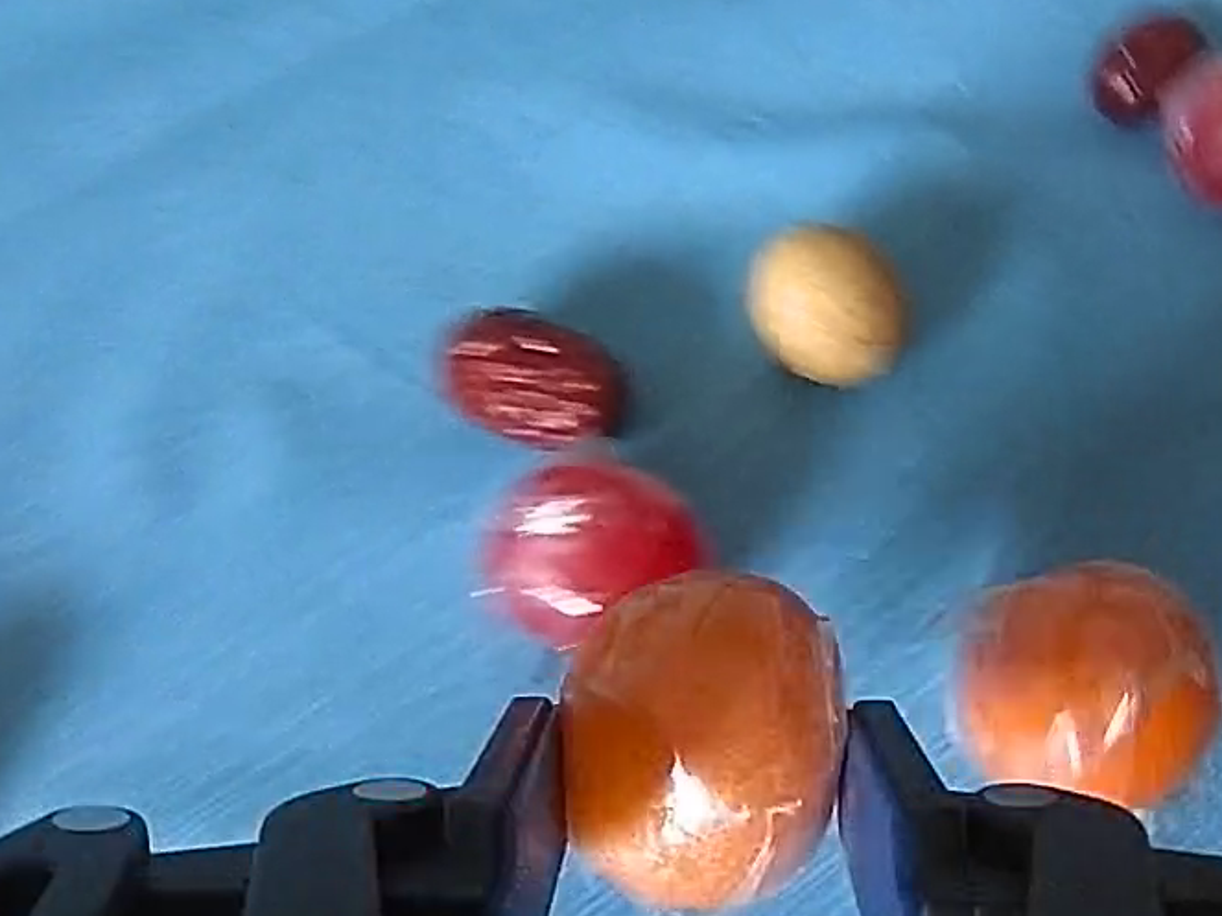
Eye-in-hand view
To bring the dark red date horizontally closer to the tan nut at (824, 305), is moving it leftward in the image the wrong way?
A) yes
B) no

A) yes

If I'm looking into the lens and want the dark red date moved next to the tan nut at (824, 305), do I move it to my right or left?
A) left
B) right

A) left

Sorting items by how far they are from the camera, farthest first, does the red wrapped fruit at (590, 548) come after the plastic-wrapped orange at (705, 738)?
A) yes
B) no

B) no

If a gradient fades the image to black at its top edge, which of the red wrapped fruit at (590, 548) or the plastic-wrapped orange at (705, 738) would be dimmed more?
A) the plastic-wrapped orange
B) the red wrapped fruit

B) the red wrapped fruit

